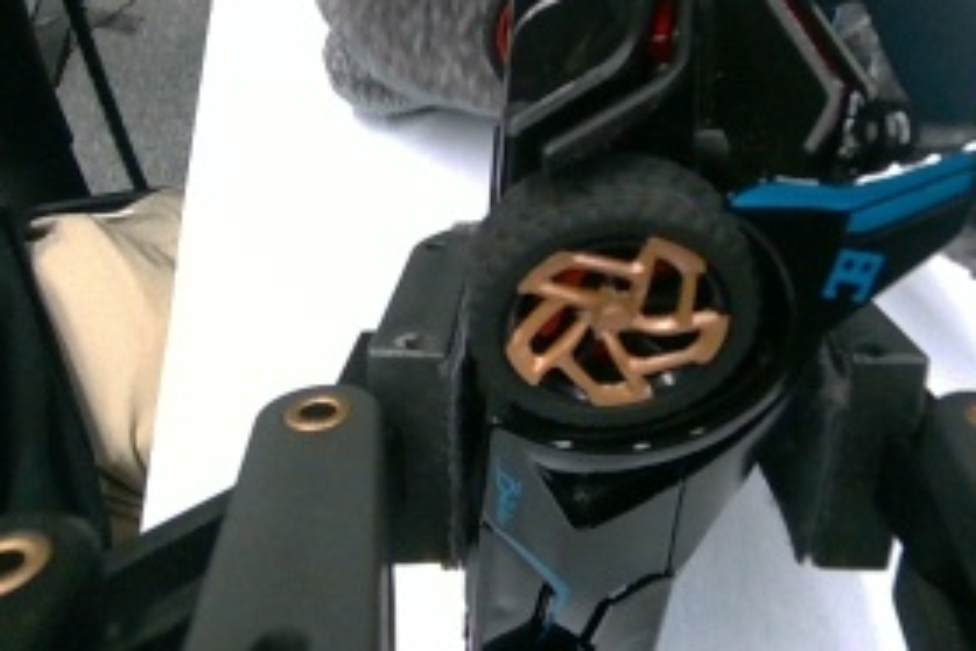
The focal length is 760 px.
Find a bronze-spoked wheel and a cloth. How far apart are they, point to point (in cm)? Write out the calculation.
Bronze-spoked wheel: at (613, 285), depth ≈ 7.4 cm
Cloth: at (99, 253), depth ≈ 31.5 cm
Gap in the image plane ≈ 18.8 cm
Depth gap = 31.5 - 7.4 = 24.1 cm
Distance = √(gap in the image plane² + depth gap²) = √(18.8² + 24.1²) = 30.6 cm
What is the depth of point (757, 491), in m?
0.18
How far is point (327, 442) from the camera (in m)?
0.07
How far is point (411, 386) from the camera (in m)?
0.08
